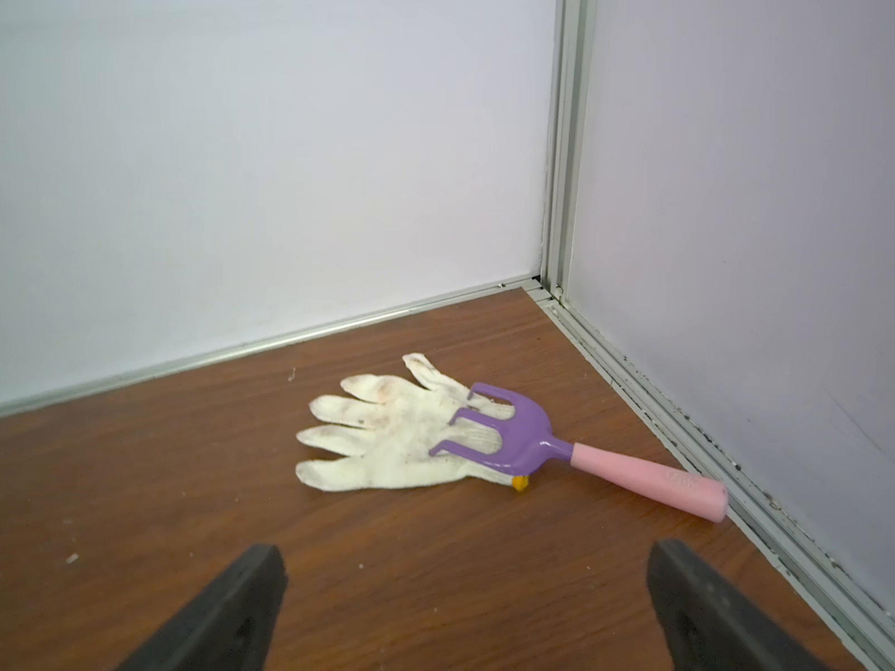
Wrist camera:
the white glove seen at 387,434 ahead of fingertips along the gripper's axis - 7.8 inches
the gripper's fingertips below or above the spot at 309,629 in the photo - above
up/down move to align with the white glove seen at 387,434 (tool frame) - 5.2 inches down
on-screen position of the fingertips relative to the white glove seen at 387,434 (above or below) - below
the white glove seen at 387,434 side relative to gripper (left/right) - left
